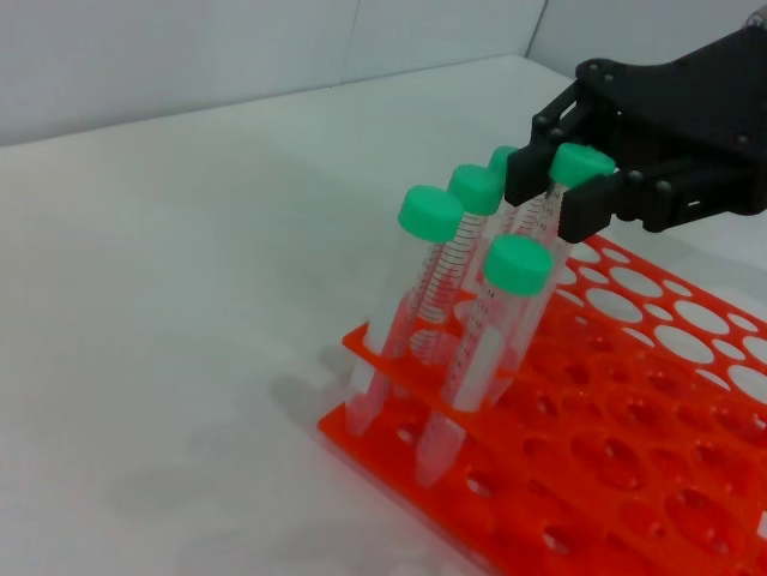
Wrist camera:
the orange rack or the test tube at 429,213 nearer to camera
The test tube.

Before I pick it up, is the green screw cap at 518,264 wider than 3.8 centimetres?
No.

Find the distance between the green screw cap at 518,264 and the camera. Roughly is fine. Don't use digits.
Twenty-three centimetres.

